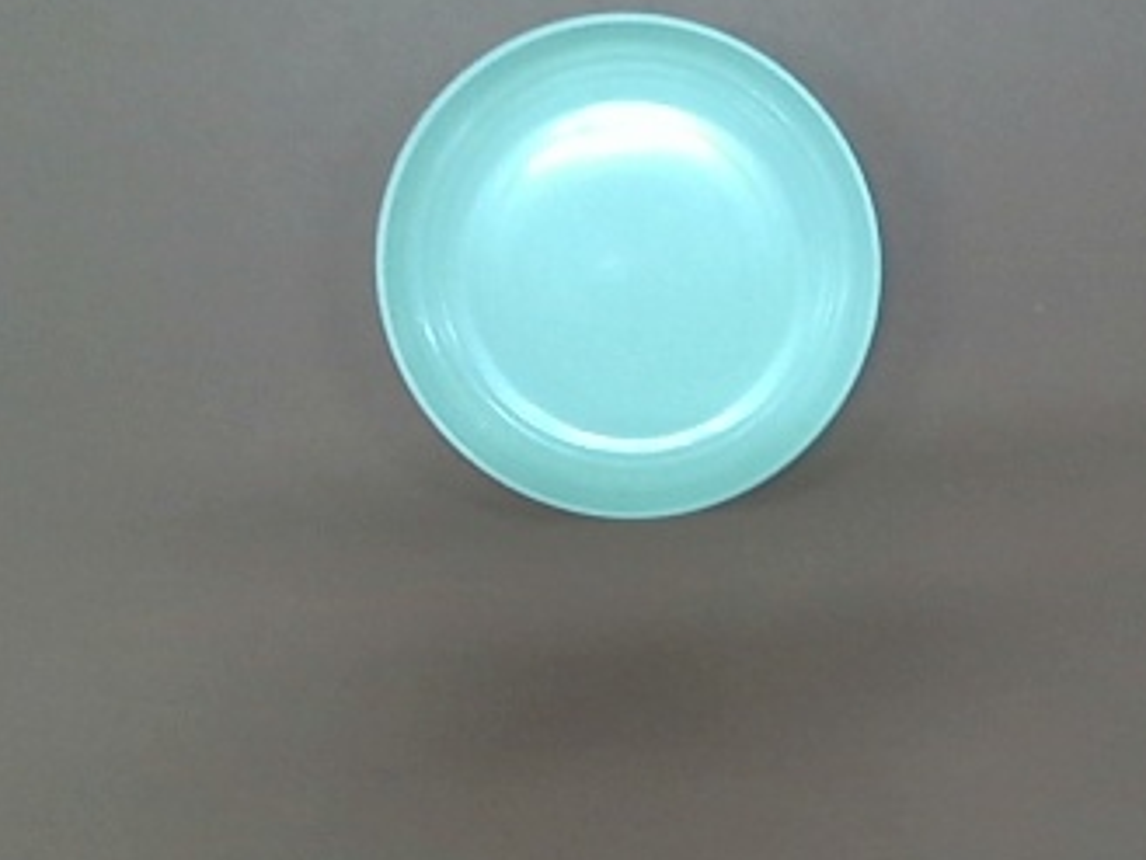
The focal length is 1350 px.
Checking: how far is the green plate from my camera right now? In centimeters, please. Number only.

56

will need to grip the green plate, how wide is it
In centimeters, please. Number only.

20

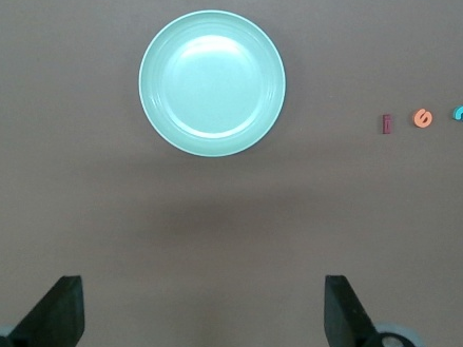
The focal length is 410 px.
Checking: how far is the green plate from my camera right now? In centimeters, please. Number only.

57

